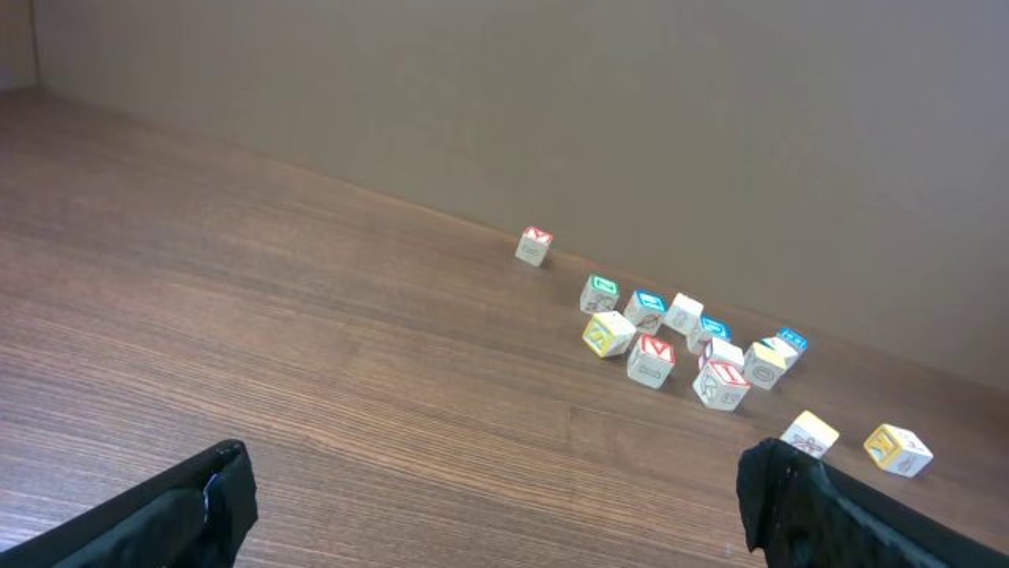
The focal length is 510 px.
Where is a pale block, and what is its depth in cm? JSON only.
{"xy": [653, 357], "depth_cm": 43.3}
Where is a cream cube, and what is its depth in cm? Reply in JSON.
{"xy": [807, 434], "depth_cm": 40.7}
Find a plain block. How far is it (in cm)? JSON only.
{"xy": [533, 243], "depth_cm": 56.9}
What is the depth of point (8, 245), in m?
0.34
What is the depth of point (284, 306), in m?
0.38
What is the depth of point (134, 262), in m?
0.37
